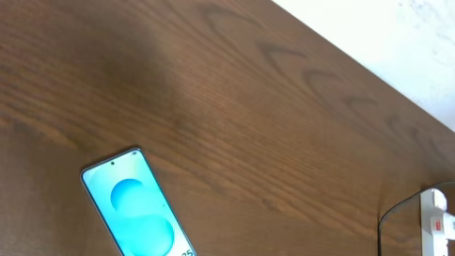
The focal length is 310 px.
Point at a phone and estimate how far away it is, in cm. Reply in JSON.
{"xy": [149, 234], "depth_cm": 32.8}
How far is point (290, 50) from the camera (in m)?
0.520
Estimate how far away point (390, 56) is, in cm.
59.6
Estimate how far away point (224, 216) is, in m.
0.393
